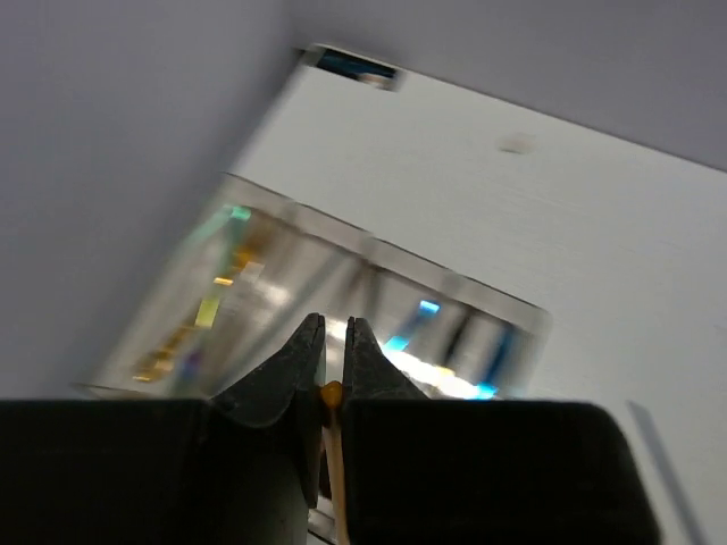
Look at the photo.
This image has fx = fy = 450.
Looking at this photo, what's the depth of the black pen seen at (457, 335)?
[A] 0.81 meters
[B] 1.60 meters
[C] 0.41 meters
C
